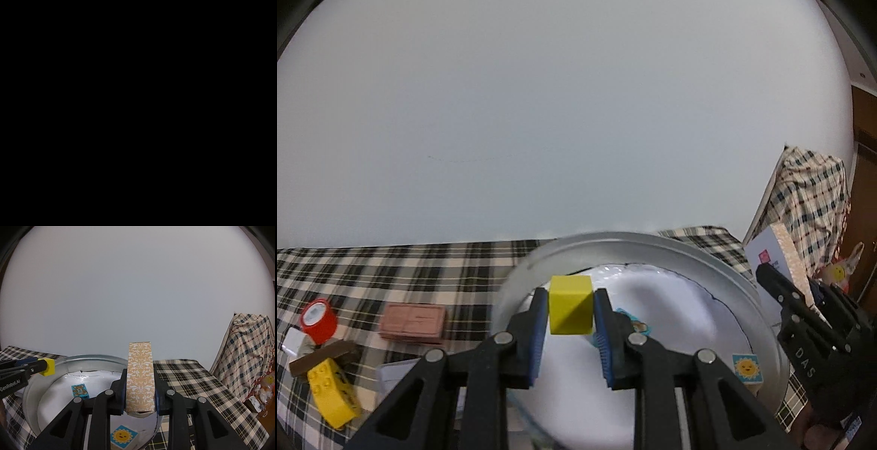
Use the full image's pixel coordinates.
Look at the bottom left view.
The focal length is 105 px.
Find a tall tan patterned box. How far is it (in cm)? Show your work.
Position in the image: (140, 377)
Endpoints: (126, 378), (154, 378)
Size in pixels = 154 - 126 = 28 px
Physical size ~ 2.6 cm
Distance from the camera = focal length * physical size / size in pixels = 105 * 2.6 / 28 = 9.8 cm
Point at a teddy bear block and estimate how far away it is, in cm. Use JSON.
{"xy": [79, 391], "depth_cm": 17.1}
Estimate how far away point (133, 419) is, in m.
0.160
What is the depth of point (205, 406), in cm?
5.6
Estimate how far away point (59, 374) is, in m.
0.211
